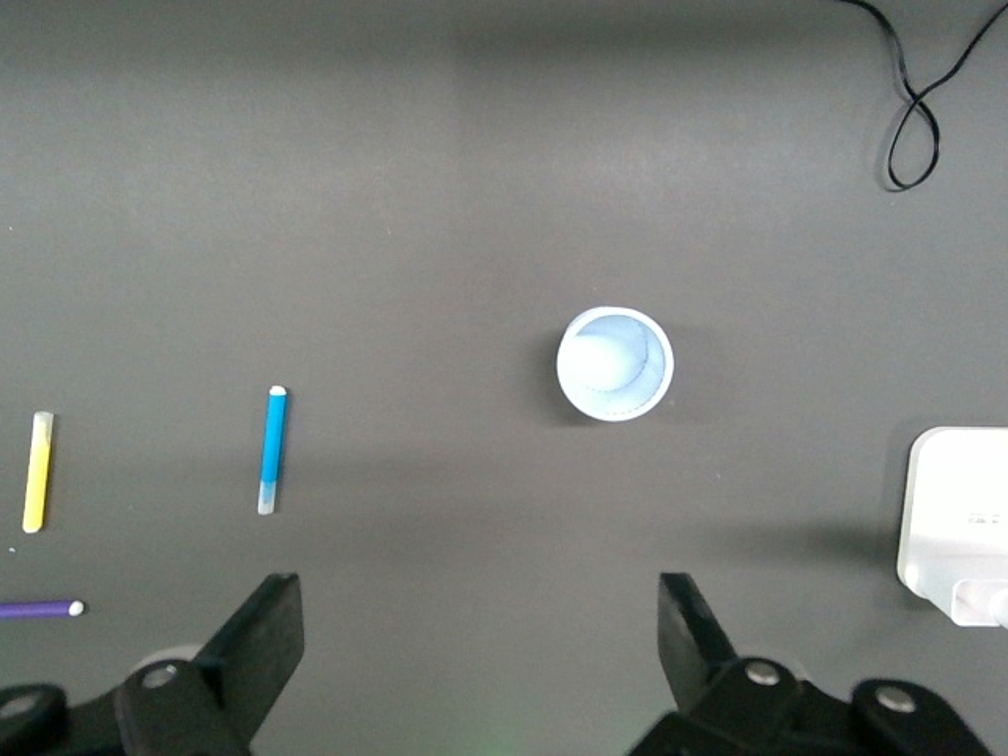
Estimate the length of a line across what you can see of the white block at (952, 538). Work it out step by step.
Physical size ≈ 16.8 cm
Edges: (952, 427), (952, 619)
Apparent size = 619 - 427 = 192 px
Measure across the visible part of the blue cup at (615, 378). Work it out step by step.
Physical size ≈ 9.7 cm
Edges: (615, 309), (615, 421)
Apparent size = 421 - 309 = 112 px
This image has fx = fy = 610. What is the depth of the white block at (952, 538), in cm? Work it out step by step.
Distance = focal length × physical size / apparent size = 610 × 16.8 / 192 = 53.4 cm
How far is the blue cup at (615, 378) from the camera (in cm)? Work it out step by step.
Distance = focal length × physical size / apparent size = 610 × 9.7 / 112 = 52.8 cm
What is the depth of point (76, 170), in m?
0.575
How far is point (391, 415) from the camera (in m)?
0.595
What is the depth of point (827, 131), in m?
0.530
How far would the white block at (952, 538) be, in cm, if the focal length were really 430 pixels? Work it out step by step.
Distance = focal length × physical size / apparent size = 430 × 16.8 / 192 = 37.6 cm
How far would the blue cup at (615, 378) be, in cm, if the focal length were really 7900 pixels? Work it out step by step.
Distance = focal length × physical size / apparent size = 7900 × 9.7 / 112 = 684.2 cm
